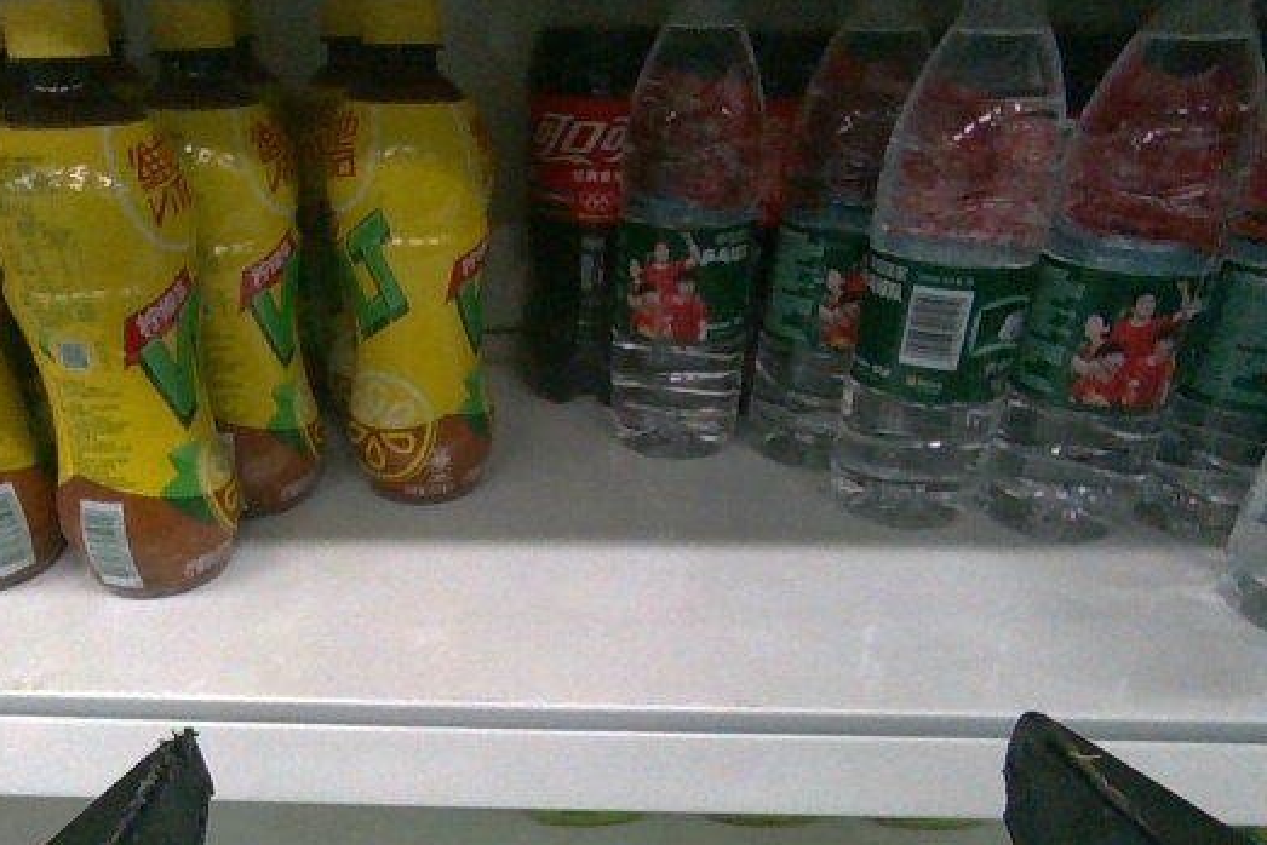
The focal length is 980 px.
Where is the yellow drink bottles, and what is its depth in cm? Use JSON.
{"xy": [107, 296], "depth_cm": 31.2}
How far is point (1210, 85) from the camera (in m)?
0.330
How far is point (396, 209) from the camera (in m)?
0.371
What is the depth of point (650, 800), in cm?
32.5
